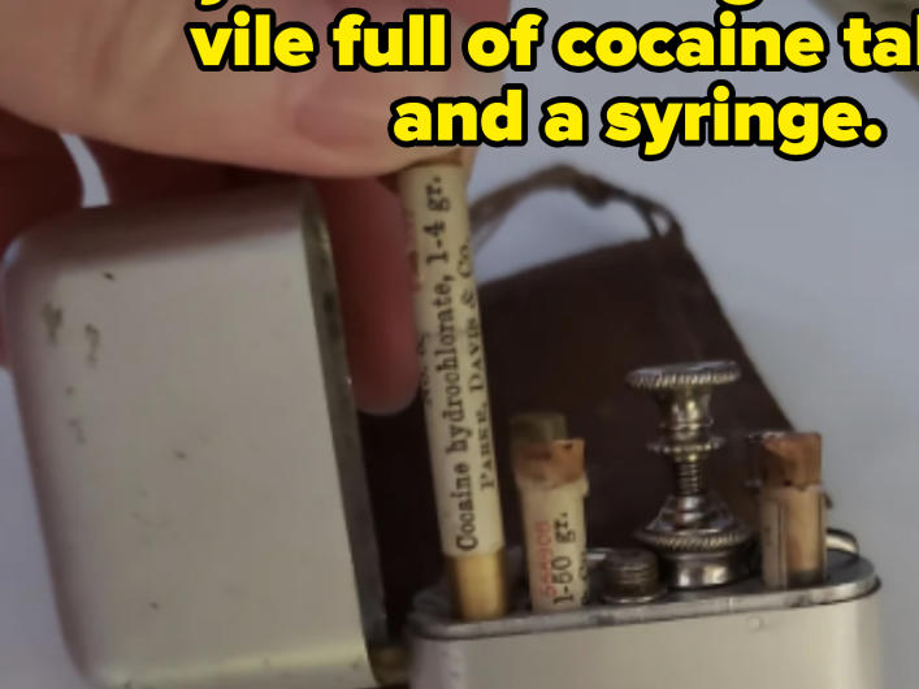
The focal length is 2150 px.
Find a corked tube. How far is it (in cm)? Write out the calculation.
Pixel: (454, 386)
Edges: (430, 163), (480, 620)
Apparent size = sqrt((480 - 430)^2 + (620 - 163)^2) = 460 px
Actual size ≈ 4.8 cm
Depth = focal length * actual size / apparent size = 2150 * 4.8 / 460 = 22.4 cm
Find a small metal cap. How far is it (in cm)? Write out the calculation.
Pixel: (683, 376)
Edges: (627, 380), (738, 372)
Apparent size = sqrt((738 - 627)^2 + (380 - 372)^2) = 111 px
Actual size ≈ 1.2 cm
Depth = focal length * actual size / apparent size = 2150 * 1.2 / 111 = 23.2 cm
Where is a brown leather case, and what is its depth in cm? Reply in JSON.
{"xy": [533, 369], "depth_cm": 27.3}
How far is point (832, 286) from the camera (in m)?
0.297
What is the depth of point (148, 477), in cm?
21.7
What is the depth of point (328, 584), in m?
0.222
